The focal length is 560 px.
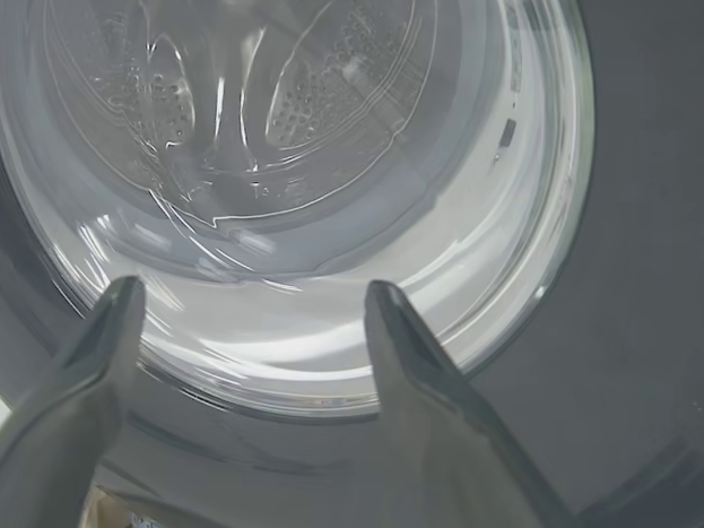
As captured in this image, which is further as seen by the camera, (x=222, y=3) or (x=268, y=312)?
(x=268, y=312)

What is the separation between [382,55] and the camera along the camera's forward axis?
38.4cm

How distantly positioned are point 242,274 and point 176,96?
16.0 centimetres

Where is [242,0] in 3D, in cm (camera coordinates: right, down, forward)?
(-7.1, -17.3, 35.2)

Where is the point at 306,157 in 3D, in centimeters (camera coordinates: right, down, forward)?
(-3.5, -8.2, 43.1)

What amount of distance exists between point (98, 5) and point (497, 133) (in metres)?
0.29

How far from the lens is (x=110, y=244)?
0.42 metres

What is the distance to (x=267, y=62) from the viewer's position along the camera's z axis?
38.1 centimetres

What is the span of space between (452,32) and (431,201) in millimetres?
131

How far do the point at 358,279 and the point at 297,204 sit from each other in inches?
3.34

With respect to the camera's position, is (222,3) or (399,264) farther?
(399,264)

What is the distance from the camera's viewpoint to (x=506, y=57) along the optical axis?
386 millimetres

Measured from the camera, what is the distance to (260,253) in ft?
1.54

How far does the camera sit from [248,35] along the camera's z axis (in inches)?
14.42

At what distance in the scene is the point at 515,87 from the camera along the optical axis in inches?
15.84

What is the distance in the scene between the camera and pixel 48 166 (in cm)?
36.6

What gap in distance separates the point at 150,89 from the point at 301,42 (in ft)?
0.36

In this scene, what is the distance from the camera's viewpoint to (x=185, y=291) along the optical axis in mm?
464

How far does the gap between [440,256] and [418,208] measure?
0.05 metres

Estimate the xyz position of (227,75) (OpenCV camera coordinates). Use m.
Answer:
(-0.087, -0.133, 0.381)
